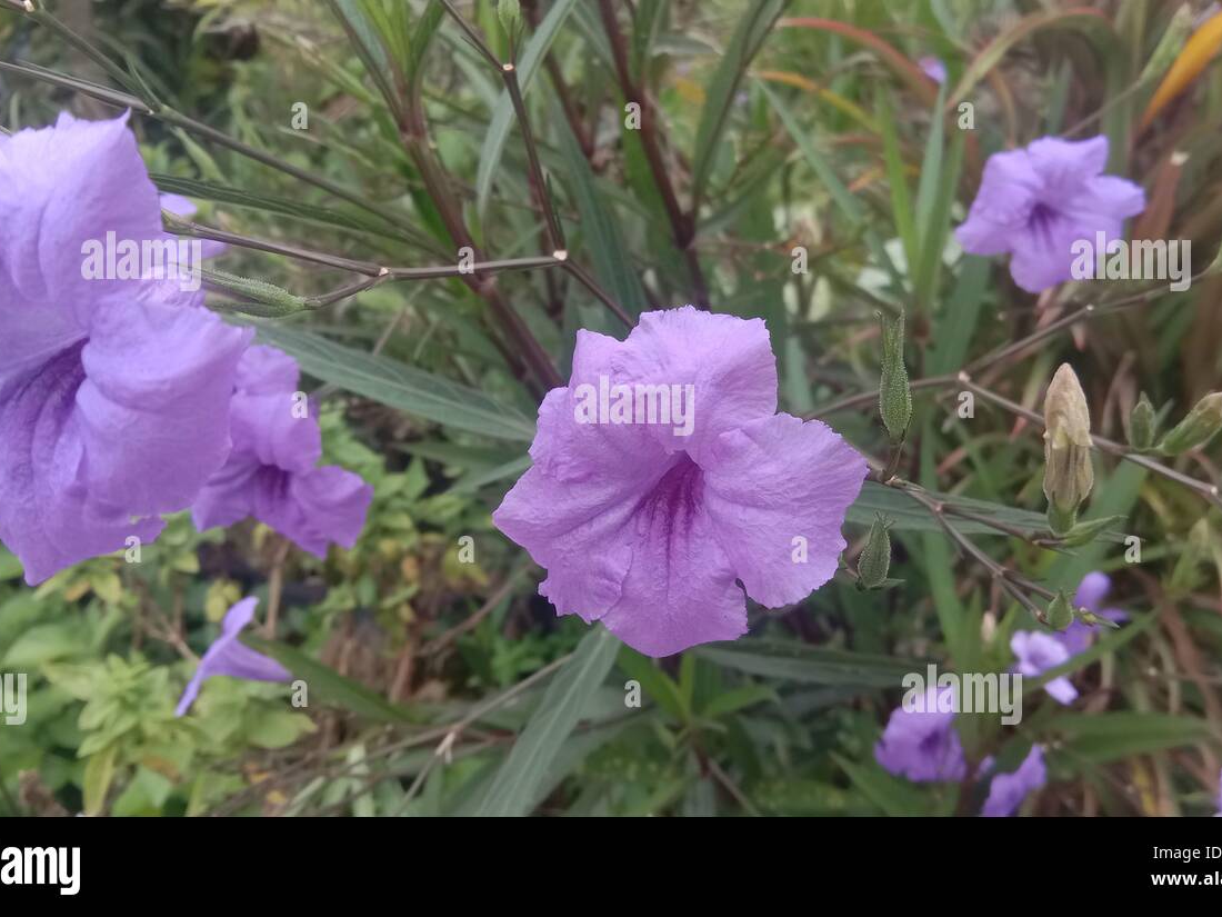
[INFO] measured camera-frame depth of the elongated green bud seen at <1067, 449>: 151 millimetres.
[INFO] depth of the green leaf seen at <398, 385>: 194 millimetres.
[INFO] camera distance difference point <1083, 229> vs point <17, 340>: 114 millimetres.
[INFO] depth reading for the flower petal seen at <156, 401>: 127 millimetres.
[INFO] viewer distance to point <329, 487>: 208 millimetres.
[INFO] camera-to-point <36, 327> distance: 137 millimetres.
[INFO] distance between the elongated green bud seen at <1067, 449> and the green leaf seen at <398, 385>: 112 millimetres.
